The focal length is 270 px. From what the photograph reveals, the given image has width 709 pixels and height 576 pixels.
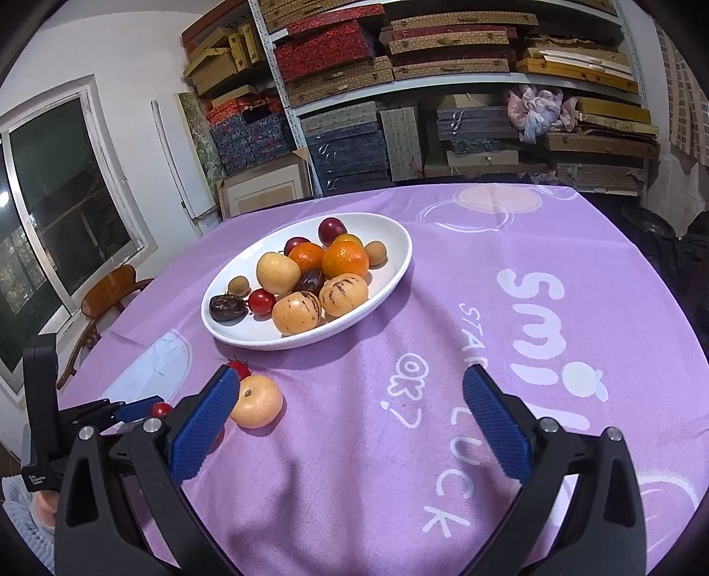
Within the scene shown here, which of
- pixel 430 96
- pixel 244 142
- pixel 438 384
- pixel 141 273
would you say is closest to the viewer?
pixel 438 384

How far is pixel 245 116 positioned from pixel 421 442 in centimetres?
176.2

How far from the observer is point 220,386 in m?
0.09

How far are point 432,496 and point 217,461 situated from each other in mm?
160

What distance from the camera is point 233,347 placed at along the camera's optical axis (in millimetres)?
273

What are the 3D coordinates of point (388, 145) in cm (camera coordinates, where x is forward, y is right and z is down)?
(118.0, 18.7, -70.7)

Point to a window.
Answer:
[53, 221]

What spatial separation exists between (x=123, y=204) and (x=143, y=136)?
393mm

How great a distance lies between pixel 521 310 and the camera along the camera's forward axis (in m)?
0.21

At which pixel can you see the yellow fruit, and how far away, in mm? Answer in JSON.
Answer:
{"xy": [257, 402], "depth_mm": 175}

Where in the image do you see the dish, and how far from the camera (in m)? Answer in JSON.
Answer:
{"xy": [390, 283], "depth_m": 0.229}

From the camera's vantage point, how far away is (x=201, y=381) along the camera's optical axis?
24.4 centimetres

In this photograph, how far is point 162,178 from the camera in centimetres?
116.1

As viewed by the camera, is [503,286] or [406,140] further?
[406,140]

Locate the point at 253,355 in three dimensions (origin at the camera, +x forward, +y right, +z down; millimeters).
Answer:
(254, -97, 63)

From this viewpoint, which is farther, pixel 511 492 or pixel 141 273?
pixel 141 273

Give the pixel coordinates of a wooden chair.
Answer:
(106,297)

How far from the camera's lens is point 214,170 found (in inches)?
57.77

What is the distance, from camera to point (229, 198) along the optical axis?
145.8 cm

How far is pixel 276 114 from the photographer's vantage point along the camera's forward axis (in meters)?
1.23

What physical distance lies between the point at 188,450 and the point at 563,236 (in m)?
0.41
